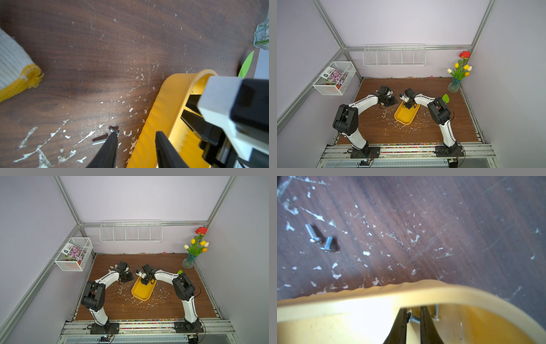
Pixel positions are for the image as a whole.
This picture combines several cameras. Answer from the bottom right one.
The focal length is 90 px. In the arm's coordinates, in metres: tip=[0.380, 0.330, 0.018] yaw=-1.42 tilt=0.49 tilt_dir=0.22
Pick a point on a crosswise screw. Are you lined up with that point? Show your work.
Crosswise screw: at (414, 318)
Going straight down, the gripper lands at: (412, 309)
Offset right in the picture ≈ 0.003 m
Offset up in the picture ≈ -0.008 m
Picture right, in the arm's axes = (cos(yaw), sin(yaw)) = (cos(-1.42), sin(-1.42)) = (0.150, -0.989)
Picture up, in the arm's axes = (-sin(yaw), cos(yaw)) = (0.989, 0.150)
Move = offset right × picture right + offset up × picture up = 0.003 × (0.150, -0.989) + (-0.008) × (0.989, 0.150) = (-0.007, -0.004) m
Goal = tip + move = (0.380, 0.330) + (-0.007, -0.004) = (0.373, 0.326) m
Length of the move = √((-0.007)² + (-0.004)²) = 0.008 m
Lined up (within 0.02 m)? 0.008 < 0.02, so yes
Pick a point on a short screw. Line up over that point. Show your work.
Short screw: at (328, 245)
Going straight down, the gripper lands at: (412, 309)
Offset right in the picture ≈ -0.087 m
Offset up in the picture ≈ 0.062 m
Picture right, in the arm's axes = (cos(yaw), sin(yaw)) = (cos(-1.42), sin(-1.42)) = (0.150, -0.989)
Picture up, in the arm's axes = (-sin(yaw), cos(yaw)) = (0.989, 0.150)
Move = offset right × picture right + offset up × picture up = -0.087 × (0.150, -0.989) + 0.062 × (0.989, 0.150) = (0.048, 0.095) m
Goal = tip + move = (0.380, 0.330) + (0.048, 0.095) = (0.428, 0.425) m
Length of the move = √(0.048² + 0.095²) = 0.106 m
Already lined up (within 0.02 m)? 0.106 ≥ 0.02, so no
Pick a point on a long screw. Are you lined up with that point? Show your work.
Long screw: at (312, 234)
Going straight down, the gripper lands at: (412, 309)
Offset right in the picture ≈ -0.107 m
Offset up in the picture ≈ 0.074 m
Picture right, in the arm's axes = (cos(yaw), sin(yaw)) = (cos(-1.42), sin(-1.42)) = (0.150, -0.989)
Picture up, in the arm's axes = (-sin(yaw), cos(yaw)) = (0.989, 0.150)
Move = offset right × picture right + offset up × picture up = -0.107 × (0.150, -0.989) + 0.074 × (0.989, 0.150) = (0.057, 0.117) m
Goal = tip + move = (0.380, 0.330) + (0.057, 0.117) = (0.437, 0.447) m
Length of the move = √(0.057² + 0.117²) = 0.130 m
Lined up (within 0.02 m)? 0.130 ≥ 0.02, so no
